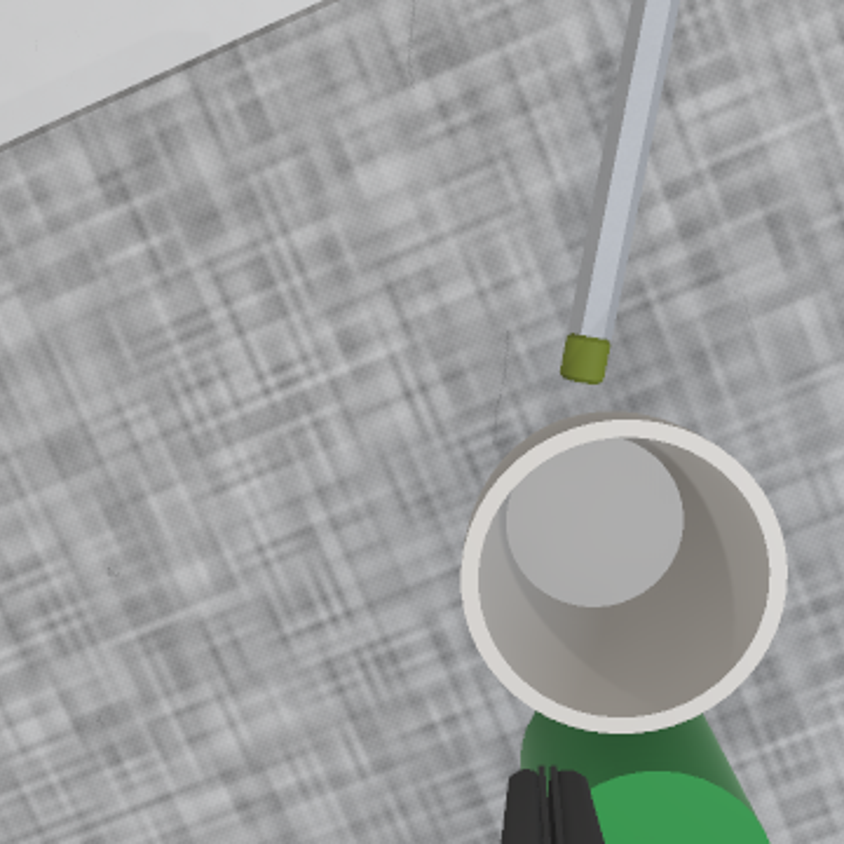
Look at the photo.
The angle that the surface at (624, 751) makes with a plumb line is 0 degrees.
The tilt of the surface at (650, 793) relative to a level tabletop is 0 degrees.
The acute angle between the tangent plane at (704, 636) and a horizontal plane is 83 degrees.
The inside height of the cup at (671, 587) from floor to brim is 0.043 m.
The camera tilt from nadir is 9 degrees.
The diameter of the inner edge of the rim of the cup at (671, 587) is 0.053 m.
